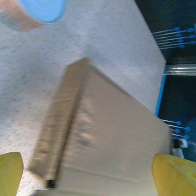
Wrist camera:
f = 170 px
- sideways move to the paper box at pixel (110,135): right by 34 mm
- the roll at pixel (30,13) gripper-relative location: left by 66 mm, up by 78 mm and forward by 143 mm
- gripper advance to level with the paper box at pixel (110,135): 121 mm
